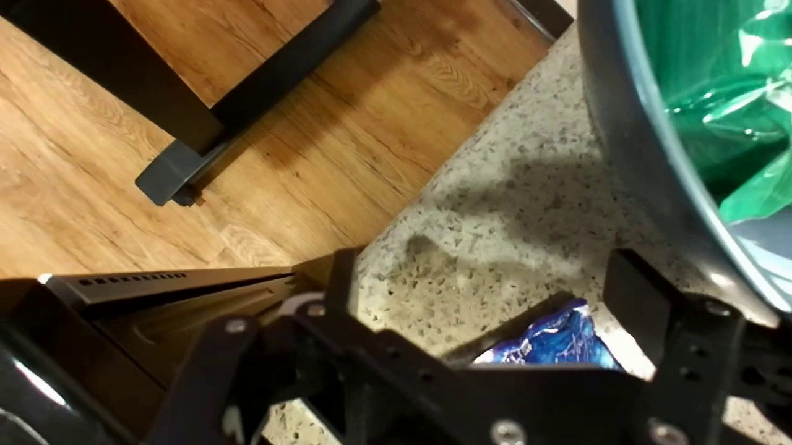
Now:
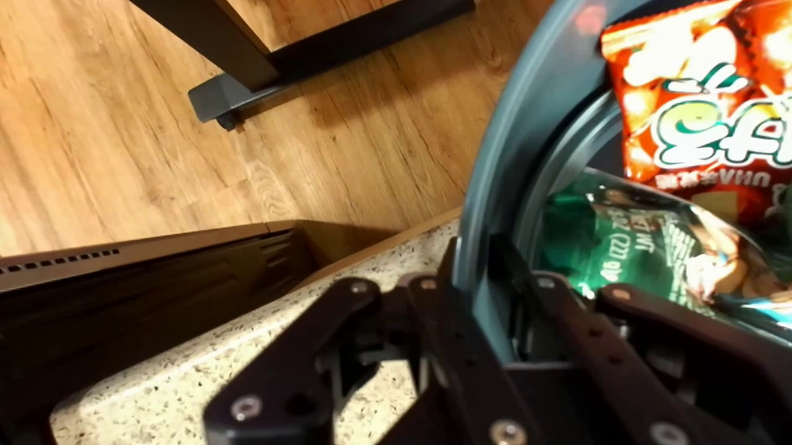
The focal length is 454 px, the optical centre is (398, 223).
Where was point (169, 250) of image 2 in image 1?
[222, 279]
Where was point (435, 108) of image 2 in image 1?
[380, 110]
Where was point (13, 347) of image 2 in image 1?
[162, 347]
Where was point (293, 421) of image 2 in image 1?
on the gripper
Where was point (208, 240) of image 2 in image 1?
[243, 275]
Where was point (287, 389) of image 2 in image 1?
on the gripper
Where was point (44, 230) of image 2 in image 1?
hidden
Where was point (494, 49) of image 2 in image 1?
[411, 39]
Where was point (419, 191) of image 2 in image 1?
[399, 191]
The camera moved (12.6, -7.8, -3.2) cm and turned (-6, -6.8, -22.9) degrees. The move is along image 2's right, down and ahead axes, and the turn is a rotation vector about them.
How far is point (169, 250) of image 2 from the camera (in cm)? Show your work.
In image 1: (222, 279)
Lens distortion: small
Without the rotation = (222, 279) rotated by (6, 6.8, 22.9) degrees = (282, 172)
Shift in x = 282 - 169 = 113 px
Pixels from centre = 282 - 398 = -116 px
Depth = (focal length * move right - pixels from centre * move ahead) / shift = (454 * 12.6 - (-116) * (-3.2)) / 113 = (5720.4 - 371.2) / 113 = 5349.2 / 113 = 47.3 cm
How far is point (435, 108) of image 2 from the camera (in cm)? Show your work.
In image 1: (380, 110)
Lens distortion: small
Without the rotation = (380, 110) rotated by (6, 6.8, 22.9) degrees = (490, 71)
Shift in x = 490 - 435 = 55 px
Pixels from centre = 490 - 398 = 92 px
Depth = (focal length * move right - pixels from centre * move ahead) / shift = (454 * 12.6 - 92 * (-3.2)) / 55 = (5720.4 - (-294.4)) / 55 = 6014.8 / 55 = 109.4 cm
